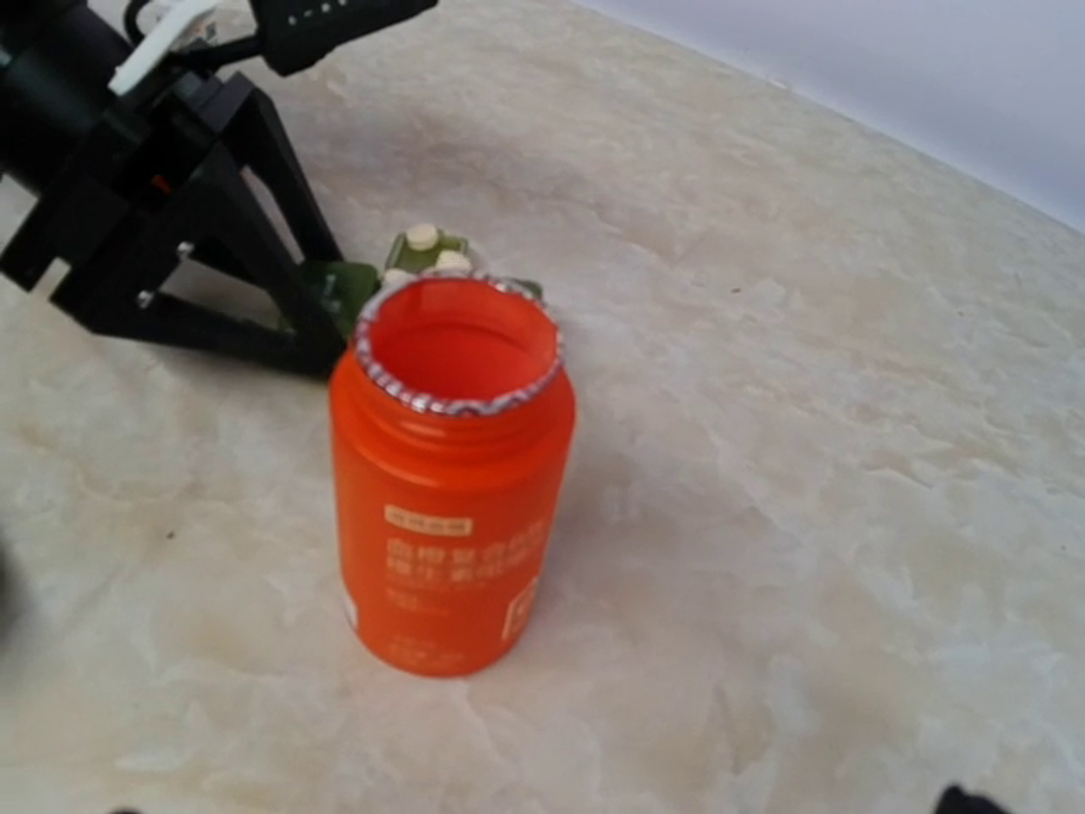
Q1. How far away does the orange bottle sit from the point where this was shot?
A1. 0.170 meters

Q2. What does the orange bottle measure across?
A2. 0.049 meters

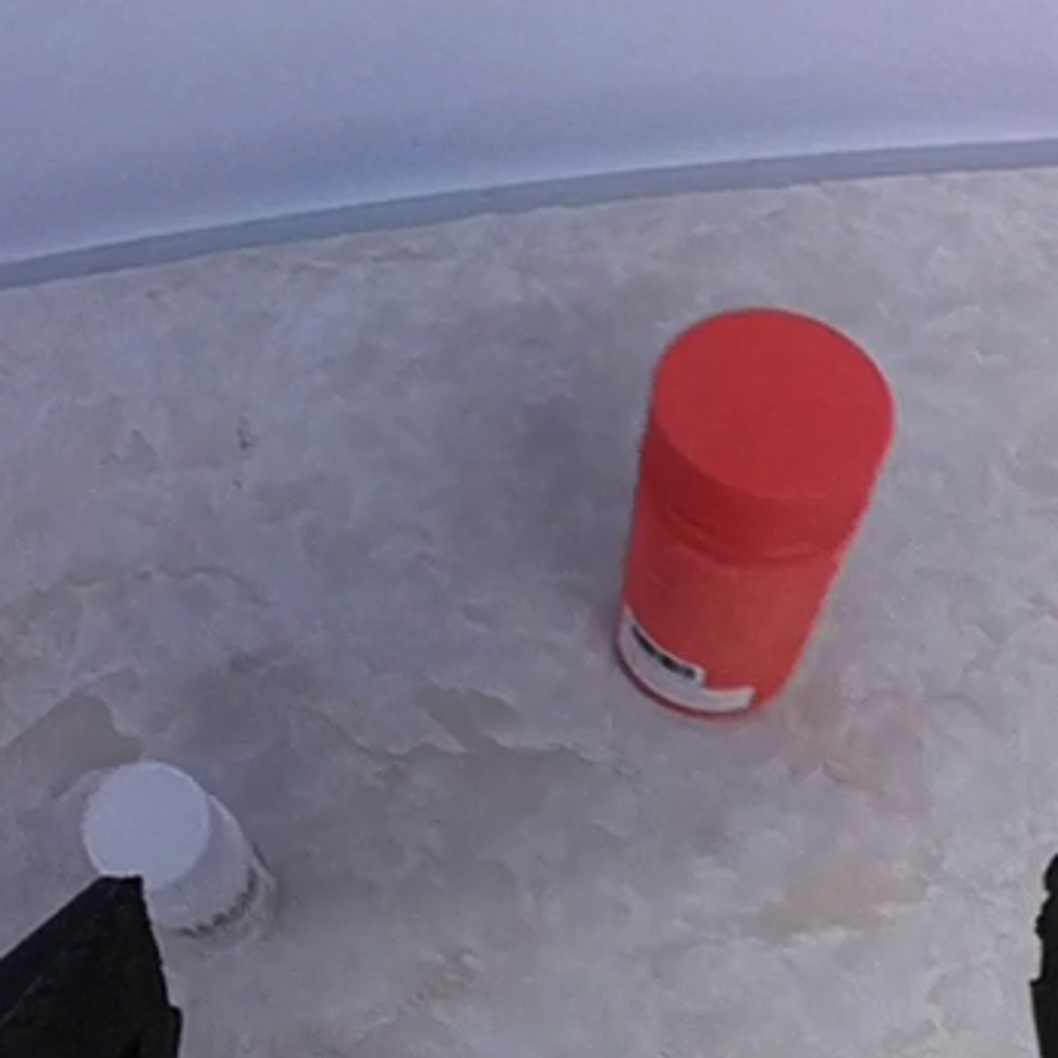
Q3. How far away does the small white-capped vial sit from the point where this was shot?
A3. 0.199 meters

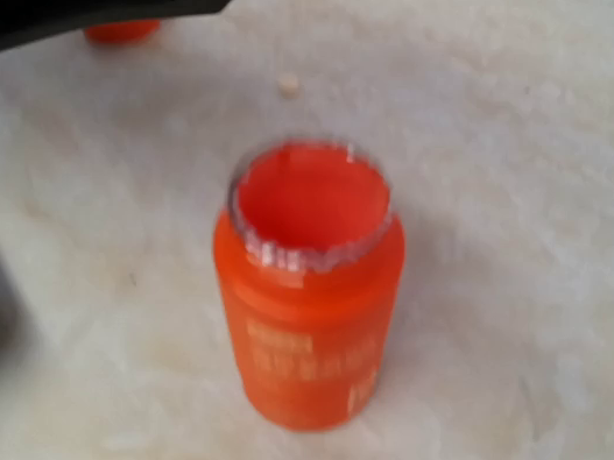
Q4. How far away does the bottle sit from the point where this was shot?
A4. 0.142 meters

